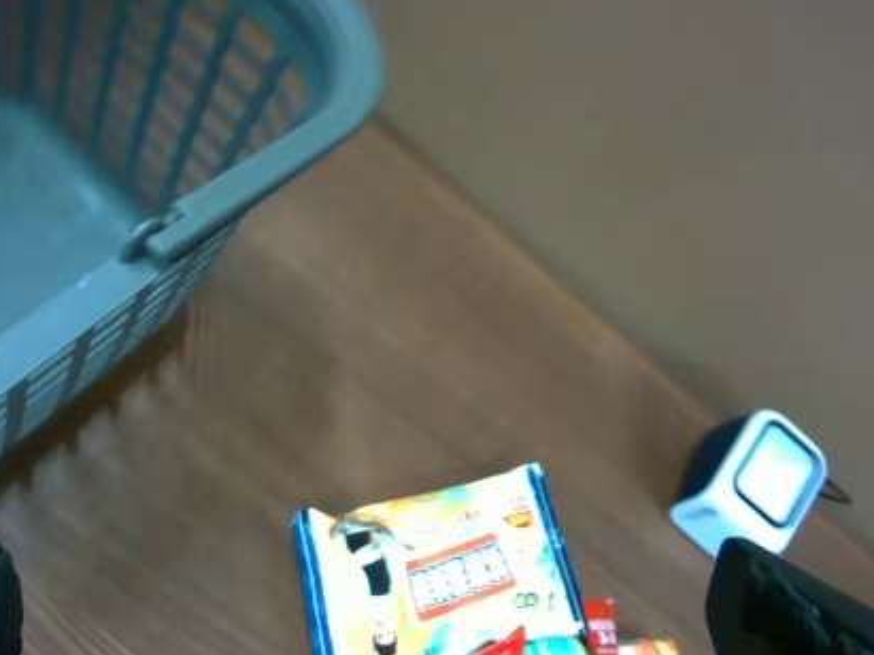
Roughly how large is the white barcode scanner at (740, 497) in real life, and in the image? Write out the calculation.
Actual size: about 14.0 cm
Edge pixels: (707, 552), (788, 422)
Size in pixels = sqrt((788 - 707)^2 + (552 - 422)^2) = 153 px
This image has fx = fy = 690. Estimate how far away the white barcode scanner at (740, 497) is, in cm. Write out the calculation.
Depth = focal length * actual size / size in pixels = 690 * 14.0 / 153 = 63.1 cm
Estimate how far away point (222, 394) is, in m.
0.52
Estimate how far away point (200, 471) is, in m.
0.49
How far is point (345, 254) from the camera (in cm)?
62.0
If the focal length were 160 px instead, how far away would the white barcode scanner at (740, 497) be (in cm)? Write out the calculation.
Depth = focal length * actual size / size in pixels = 160 * 14.0 / 153 = 14.6 cm
